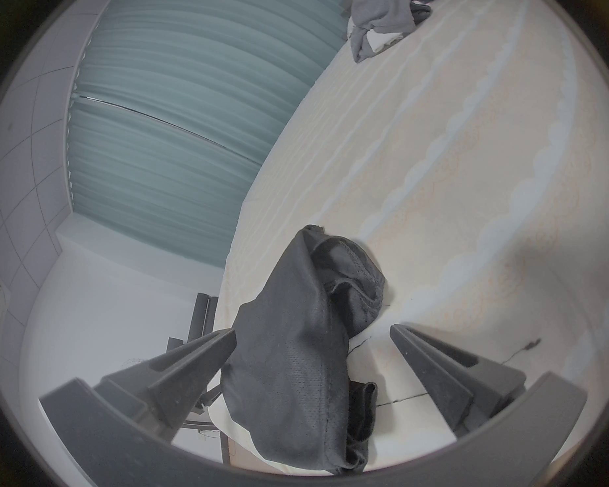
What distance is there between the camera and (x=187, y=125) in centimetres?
108.6

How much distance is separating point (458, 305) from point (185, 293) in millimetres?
2509

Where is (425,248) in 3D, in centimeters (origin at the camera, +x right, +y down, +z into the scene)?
(7.5, 0.3, 9.2)

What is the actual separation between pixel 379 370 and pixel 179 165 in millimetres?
1895

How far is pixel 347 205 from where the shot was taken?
0.573 feet

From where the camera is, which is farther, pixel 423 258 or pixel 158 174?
pixel 158 174

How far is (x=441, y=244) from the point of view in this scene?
3.32 inches

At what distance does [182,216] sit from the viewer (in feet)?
5.457

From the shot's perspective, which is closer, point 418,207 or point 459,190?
point 459,190

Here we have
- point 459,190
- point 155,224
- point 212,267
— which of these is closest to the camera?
point 459,190

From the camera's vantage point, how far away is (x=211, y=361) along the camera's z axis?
2.57 inches

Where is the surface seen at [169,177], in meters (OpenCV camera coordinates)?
(-1.319, -0.648, 1.341)

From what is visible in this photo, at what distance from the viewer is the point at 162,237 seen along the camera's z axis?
1799mm

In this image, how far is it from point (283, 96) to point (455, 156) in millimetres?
1512

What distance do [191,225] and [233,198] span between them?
25.47 inches

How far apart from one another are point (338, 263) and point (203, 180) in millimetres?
1762

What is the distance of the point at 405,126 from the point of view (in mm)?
131

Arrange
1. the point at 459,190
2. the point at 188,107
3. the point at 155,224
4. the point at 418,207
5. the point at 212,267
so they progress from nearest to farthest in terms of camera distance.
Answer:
the point at 459,190 < the point at 418,207 < the point at 188,107 < the point at 155,224 < the point at 212,267

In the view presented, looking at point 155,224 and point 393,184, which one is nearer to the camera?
point 393,184

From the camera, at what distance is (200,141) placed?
3.954 feet

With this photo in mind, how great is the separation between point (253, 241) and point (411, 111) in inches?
18.24

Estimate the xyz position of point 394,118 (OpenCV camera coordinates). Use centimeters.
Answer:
(9.8, -13.7, 14.8)

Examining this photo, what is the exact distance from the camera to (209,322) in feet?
5.863
